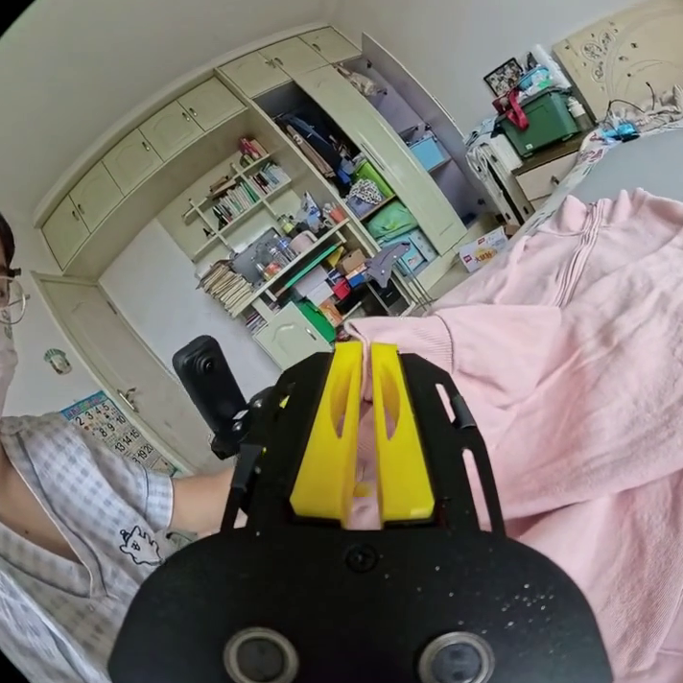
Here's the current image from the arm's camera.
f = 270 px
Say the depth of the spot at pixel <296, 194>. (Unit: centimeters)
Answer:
About 237.5 centimeters
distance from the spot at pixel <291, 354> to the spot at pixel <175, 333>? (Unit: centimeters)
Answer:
About 127.8 centimeters
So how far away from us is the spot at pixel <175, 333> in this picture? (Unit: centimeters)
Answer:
About 237.9 centimeters
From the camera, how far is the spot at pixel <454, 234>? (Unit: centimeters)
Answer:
About 215.3 centimeters
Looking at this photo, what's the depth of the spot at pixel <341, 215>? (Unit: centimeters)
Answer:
About 203.3 centimeters
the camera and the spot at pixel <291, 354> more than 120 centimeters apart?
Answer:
Yes
